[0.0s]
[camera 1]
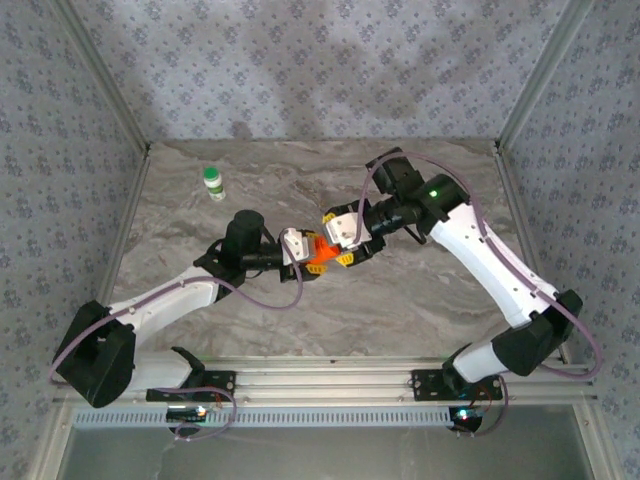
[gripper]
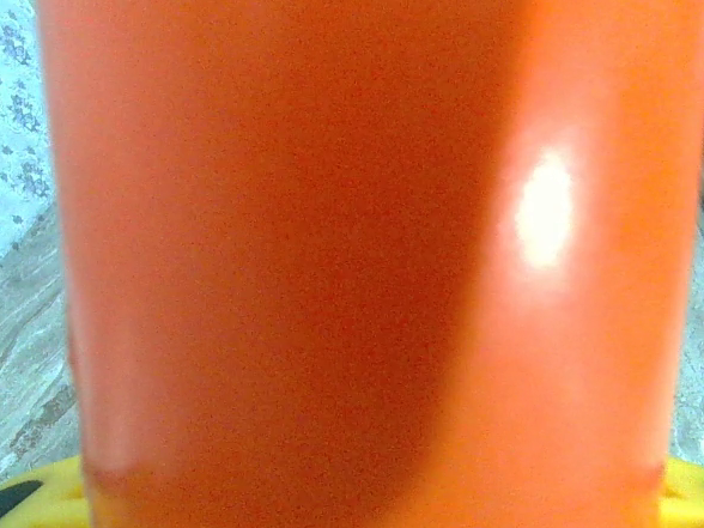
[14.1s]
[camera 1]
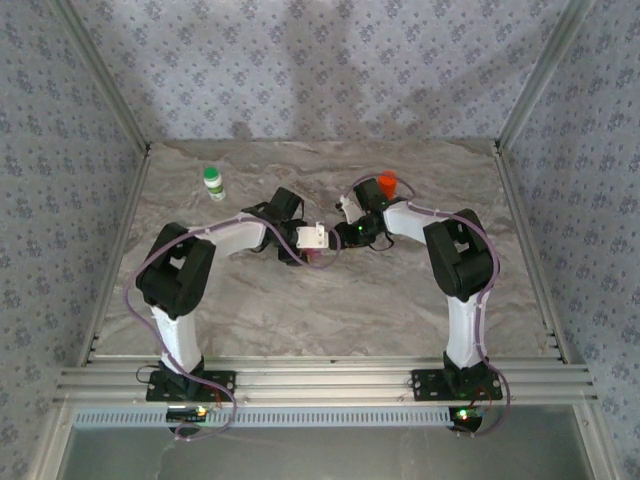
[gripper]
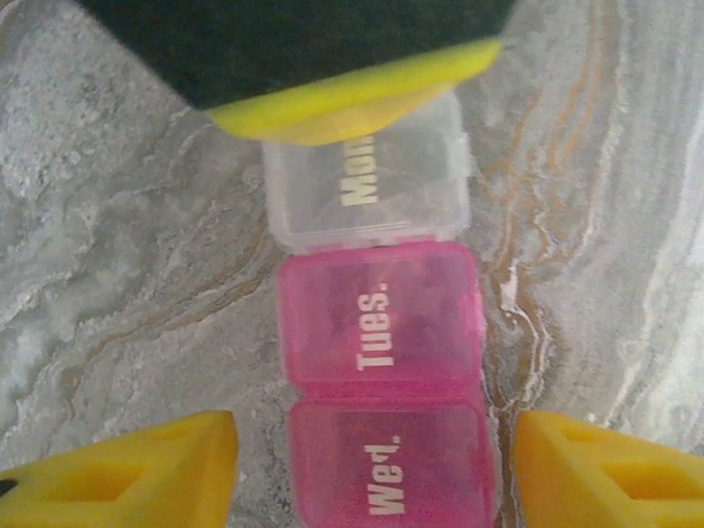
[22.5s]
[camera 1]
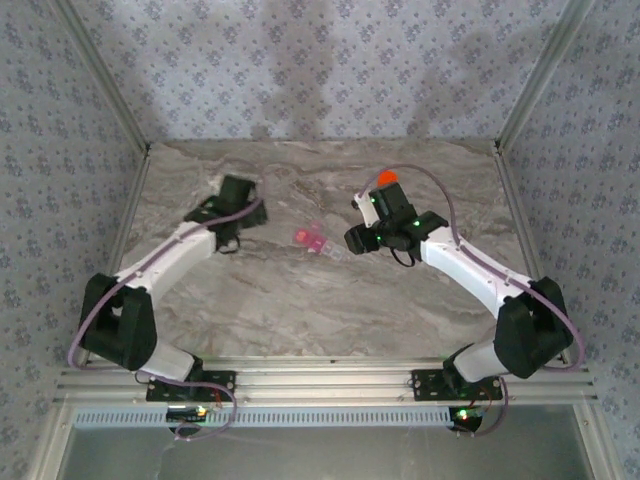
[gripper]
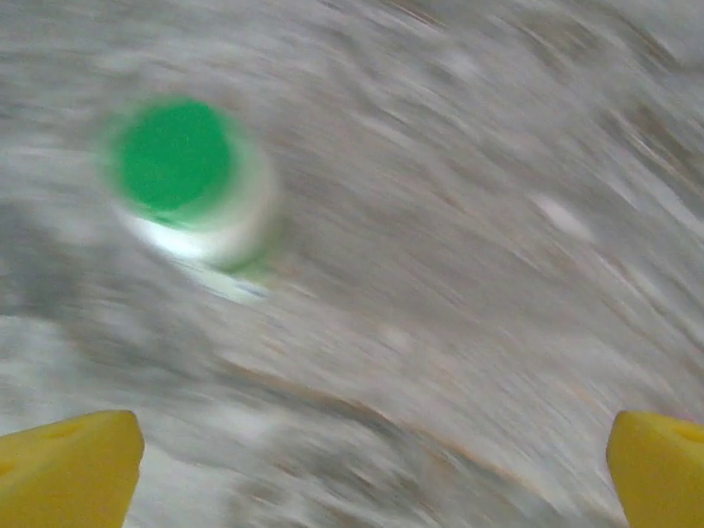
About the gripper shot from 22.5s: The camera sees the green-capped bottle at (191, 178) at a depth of 142 millimeters.
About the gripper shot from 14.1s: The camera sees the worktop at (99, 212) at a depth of 136 millimeters.
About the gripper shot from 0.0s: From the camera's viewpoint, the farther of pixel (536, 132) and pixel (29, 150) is pixel (29, 150).
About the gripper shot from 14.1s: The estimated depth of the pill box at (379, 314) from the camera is 90 millimeters.
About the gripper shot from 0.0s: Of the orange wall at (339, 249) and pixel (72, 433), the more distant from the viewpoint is pixel (72, 433).
